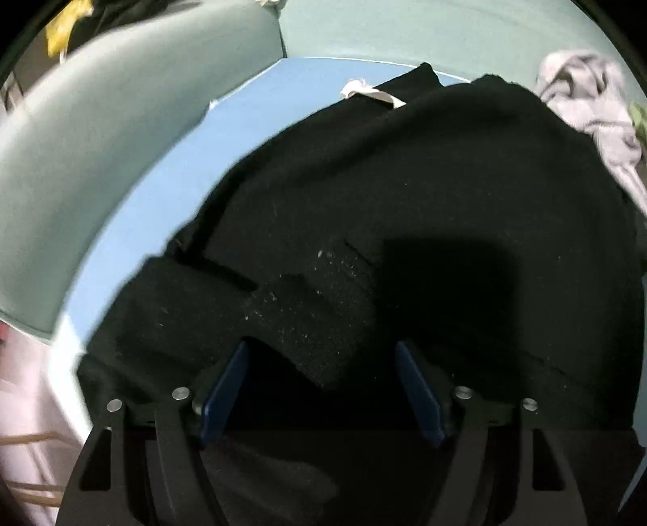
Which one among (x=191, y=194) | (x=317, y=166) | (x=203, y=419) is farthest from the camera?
(x=191, y=194)

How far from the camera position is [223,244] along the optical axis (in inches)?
5.60

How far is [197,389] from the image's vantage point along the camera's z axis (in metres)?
0.070

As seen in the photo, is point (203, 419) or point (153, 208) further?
point (153, 208)

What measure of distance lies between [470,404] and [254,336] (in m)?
0.094

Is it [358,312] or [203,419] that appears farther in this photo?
[358,312]

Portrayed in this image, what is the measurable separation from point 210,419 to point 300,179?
0.129 m

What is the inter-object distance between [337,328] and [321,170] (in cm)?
9.1

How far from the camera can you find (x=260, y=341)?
11.1 centimetres

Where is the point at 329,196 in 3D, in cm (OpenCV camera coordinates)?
(0.5, -4.3, 13.4)

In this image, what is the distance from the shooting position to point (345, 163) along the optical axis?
136 mm

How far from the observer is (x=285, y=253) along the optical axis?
0.130 m

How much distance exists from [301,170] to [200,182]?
12.4 cm

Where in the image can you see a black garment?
(404,195)

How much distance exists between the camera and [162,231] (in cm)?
18.2

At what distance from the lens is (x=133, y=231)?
0.635 feet

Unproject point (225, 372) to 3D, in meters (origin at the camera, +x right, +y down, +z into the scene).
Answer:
(-0.035, 0.036, 0.082)

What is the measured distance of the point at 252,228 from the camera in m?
0.140
